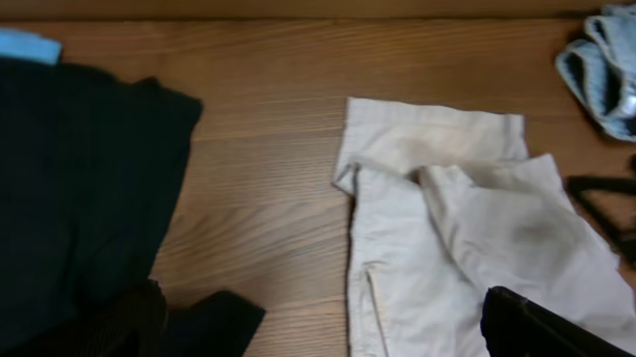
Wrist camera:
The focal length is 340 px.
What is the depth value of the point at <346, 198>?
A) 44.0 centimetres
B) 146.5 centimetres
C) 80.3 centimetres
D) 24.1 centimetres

A)

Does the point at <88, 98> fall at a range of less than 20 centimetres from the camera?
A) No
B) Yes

A)

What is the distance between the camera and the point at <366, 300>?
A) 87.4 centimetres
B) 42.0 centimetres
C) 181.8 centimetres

B)

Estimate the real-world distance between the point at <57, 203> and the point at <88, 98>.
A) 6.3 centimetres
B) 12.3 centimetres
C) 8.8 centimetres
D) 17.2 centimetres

B)

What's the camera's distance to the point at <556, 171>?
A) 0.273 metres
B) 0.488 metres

B)

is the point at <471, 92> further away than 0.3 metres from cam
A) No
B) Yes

B)

